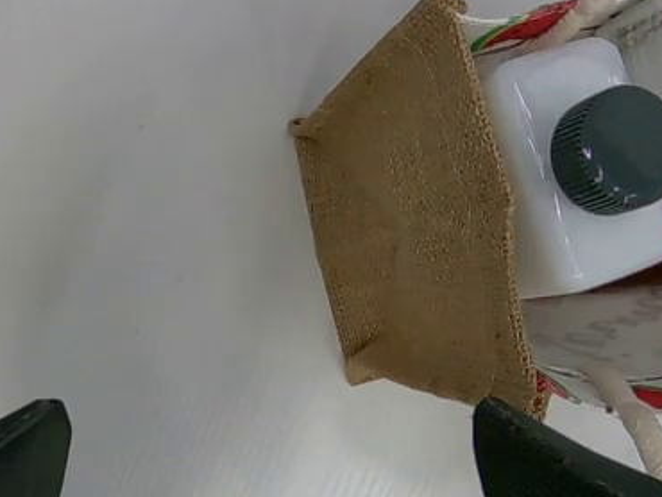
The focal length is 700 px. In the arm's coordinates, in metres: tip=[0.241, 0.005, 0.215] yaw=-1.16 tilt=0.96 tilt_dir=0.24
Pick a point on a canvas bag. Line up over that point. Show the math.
Canvas bag: pixel (421, 201)
Going straight down, the gripper lands at: (175, 393)
Error right in the picture ≈ 0.083 m
Error up in the picture ≈ 0.075 m
Picture right, in the arm's axes = (cos(yaw), sin(yaw)) = (cos(-1.16), sin(-1.16)) = (0.399, -0.917)
Picture up, in the arm's axes = (-sin(yaw), cos(yaw)) = (0.917, 0.399)
Move = error right * picture right + error up * picture up = 0.083 * (0.399, -0.917) + 0.075 * (0.917, 0.399) = (0.102, -0.046) m
Target = tip + move = (0.241, 0.005) + (0.102, -0.046) = (0.343, -0.041) m
Distance to move = sqrt(0.102^2 + (-0.046)^2) = 0.112 m
Lined up to begin with (within 0.02 m)? 0.112 >= 0.02, so no
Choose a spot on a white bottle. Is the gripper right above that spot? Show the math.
White bottle: pixel (546, 219)
Going straight down, the gripper lands at: (175, 393)
Error right in the picture ≈ 0.099 m
Error up in the picture ≈ 0.056 m
Picture right, in the arm's axes = (cos(yaw), sin(yaw)) = (cos(-1.16), sin(-1.16)) = (0.399, -0.917)
Picture up, in the arm's axes = (-sin(yaw), cos(yaw)) = (0.917, 0.399)
Move = error right * picture right + error up * picture up = 0.099 * (0.399, -0.917) + 0.056 * (0.917, 0.399) = (0.091, -0.068) m
Target = tip + move = (0.241, 0.005) + (0.091, -0.068) = (0.332, -0.063) m
Distance to move = sqrt(0.091^2 + (-0.068)^2) = 0.114 m
Lined up (within 0.02 m)? 0.114 >= 0.02, so no
